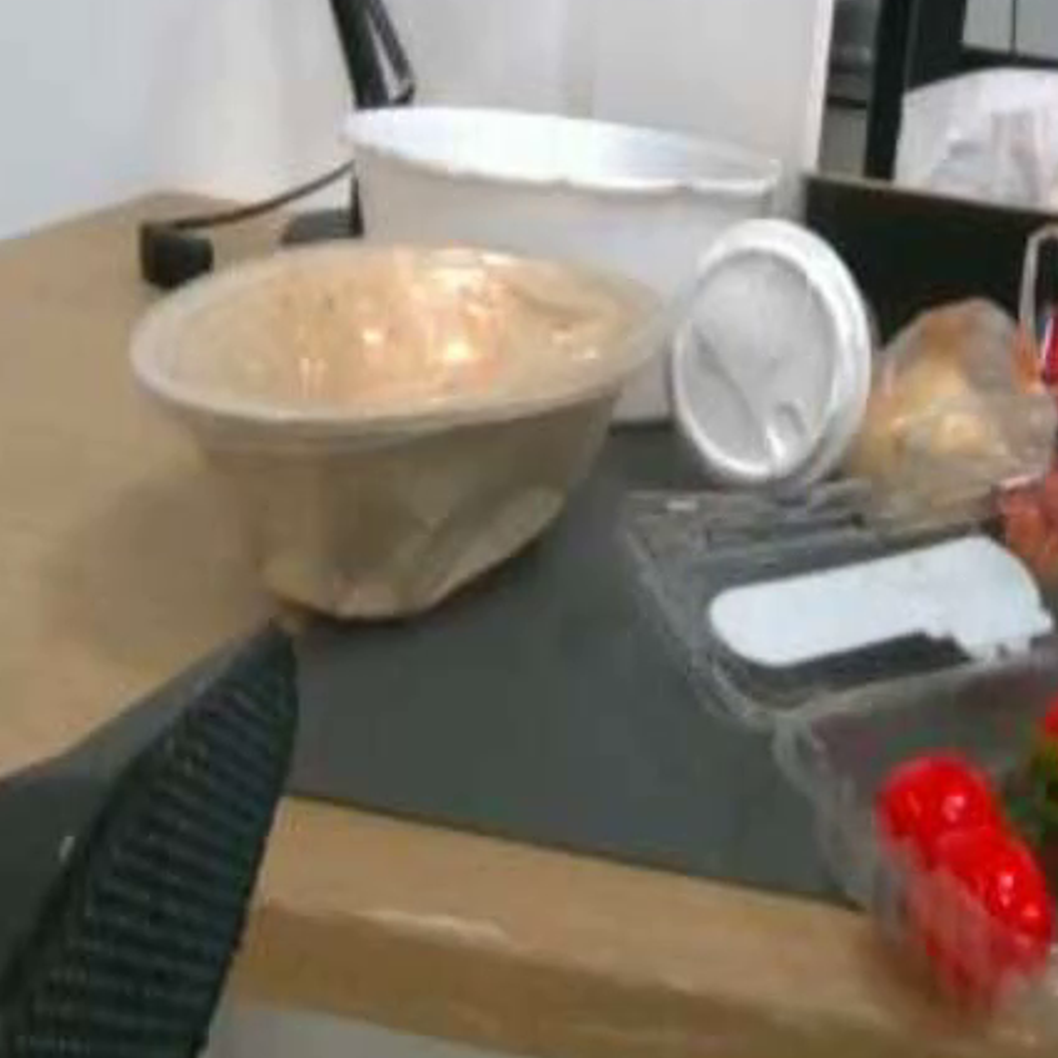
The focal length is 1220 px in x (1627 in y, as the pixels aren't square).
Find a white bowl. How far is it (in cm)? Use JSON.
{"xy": [441, 476], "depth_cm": 33.9}
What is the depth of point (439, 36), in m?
0.836
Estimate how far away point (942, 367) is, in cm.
47.7
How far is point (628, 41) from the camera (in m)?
0.795
